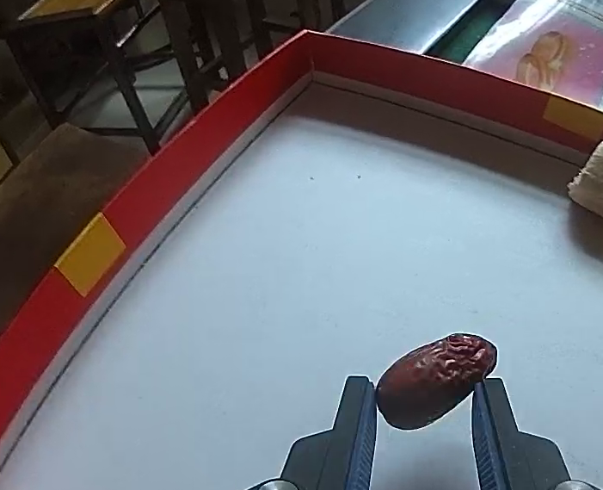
Estimate how far from the lens point [21, 5] is. In centimeters, please. No need to be exact. Answer in a sentence.
Answer:
The range from the camera to point [21, 5] is 124 centimetres.
Quick one: depth of point [335, 431]? In centimeters, please. No need to be exact. Answer in a sentence.
Answer:
From the lens, point [335, 431] is about 10 centimetres away.
Which has the larger depth value, point [327, 128] or point [312, 319]? Answer in a sentence.
Answer:
For point [327, 128] versus point [312, 319], the deeper object is point [327, 128].
Work out how far point [543, 122] is from point [2, 100]. In centimeters, please. No need to be exact. Answer in a sentence.
Answer:
Point [543, 122] and point [2, 100] are 188 centimetres apart.
How far is point [335, 431] from point [513, 116]? In centimeters, please. No need to be exact. Answer in a sentence.
Answer:
Point [335, 431] and point [513, 116] are 15 centimetres apart.
